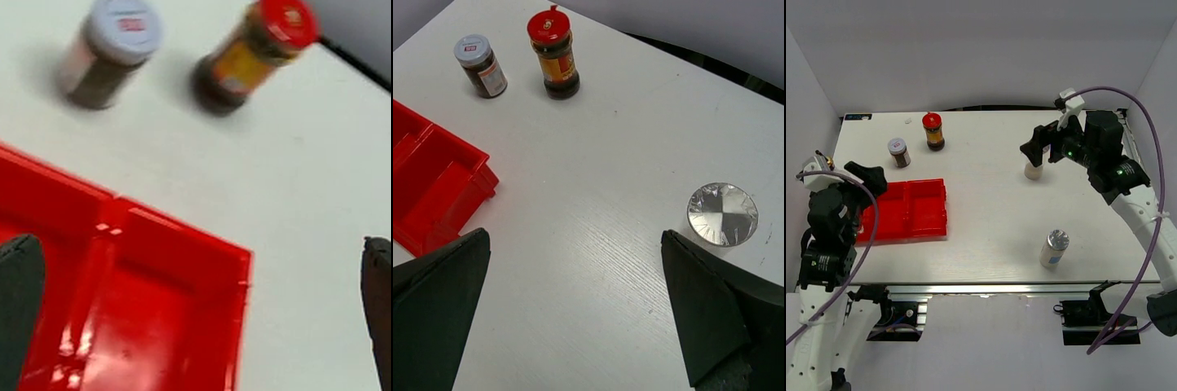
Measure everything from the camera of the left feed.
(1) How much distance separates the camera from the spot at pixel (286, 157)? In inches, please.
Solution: Depth: 24.9 in.
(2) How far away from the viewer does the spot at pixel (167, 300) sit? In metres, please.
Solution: That's 0.490 m.
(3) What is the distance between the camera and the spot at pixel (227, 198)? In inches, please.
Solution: Somewhere near 22.4 in.
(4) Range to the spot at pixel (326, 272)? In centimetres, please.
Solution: About 59.7 cm.
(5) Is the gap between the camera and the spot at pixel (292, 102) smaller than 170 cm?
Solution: yes
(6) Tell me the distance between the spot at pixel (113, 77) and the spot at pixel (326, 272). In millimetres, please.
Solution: Roughly 297 mm in a straight line.
